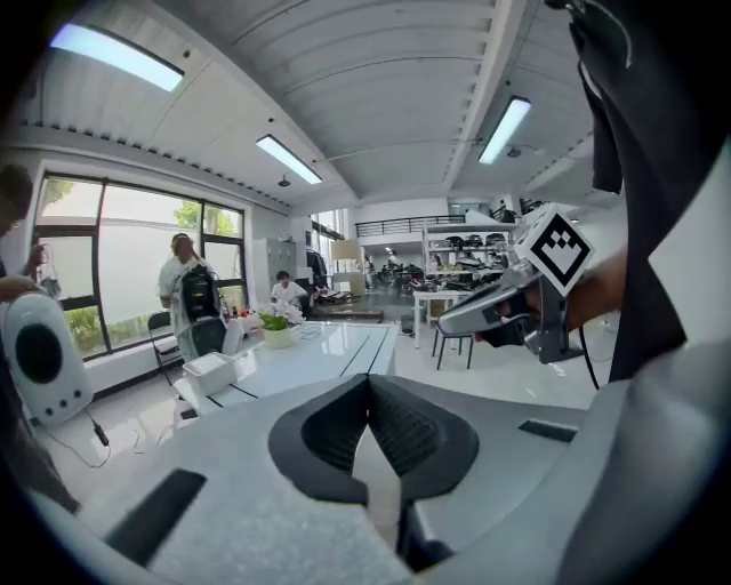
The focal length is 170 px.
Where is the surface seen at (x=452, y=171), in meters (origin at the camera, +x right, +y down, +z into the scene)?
(1.500, -2.016, 2.427)

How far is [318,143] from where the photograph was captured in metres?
1.800

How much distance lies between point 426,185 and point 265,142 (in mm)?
3083

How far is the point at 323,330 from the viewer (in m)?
0.904

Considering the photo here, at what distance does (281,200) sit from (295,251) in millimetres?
1308

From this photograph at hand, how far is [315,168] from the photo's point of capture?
2546 millimetres

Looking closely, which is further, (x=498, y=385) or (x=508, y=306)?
(x=498, y=385)

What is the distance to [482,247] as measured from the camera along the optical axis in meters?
2.739

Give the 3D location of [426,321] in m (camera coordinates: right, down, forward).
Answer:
(1.267, 0.660, 3.406)

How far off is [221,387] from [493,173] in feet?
14.480

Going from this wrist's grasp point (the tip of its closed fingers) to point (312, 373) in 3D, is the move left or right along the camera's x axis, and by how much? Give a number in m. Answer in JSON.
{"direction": "left", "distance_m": 0.172}

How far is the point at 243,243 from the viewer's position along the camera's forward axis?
3.127 m

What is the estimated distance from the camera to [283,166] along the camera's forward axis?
7.635 feet

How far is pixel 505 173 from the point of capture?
2401mm

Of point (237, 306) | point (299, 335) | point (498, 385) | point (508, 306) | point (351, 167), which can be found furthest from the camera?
point (237, 306)

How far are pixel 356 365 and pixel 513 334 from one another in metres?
0.463

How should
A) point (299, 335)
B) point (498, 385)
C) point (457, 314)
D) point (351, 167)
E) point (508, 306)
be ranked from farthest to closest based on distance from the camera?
point (351, 167) → point (498, 385) → point (299, 335) → point (457, 314) → point (508, 306)

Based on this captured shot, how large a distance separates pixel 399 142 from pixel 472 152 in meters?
1.207

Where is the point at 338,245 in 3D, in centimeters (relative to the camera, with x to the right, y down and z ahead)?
(-81.3, -137.8, 519.2)

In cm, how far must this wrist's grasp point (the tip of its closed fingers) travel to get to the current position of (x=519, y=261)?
17.9

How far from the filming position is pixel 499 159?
80.19 inches

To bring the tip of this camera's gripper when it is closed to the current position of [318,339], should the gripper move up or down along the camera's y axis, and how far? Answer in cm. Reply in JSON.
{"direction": "down", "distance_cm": 18.1}

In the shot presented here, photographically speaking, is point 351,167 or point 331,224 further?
point 331,224

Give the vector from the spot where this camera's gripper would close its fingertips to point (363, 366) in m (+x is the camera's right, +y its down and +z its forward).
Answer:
(-0.012, 0.195, 0.422)

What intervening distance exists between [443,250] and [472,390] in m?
2.350

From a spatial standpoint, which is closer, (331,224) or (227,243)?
(227,243)

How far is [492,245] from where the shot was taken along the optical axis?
269.1 cm
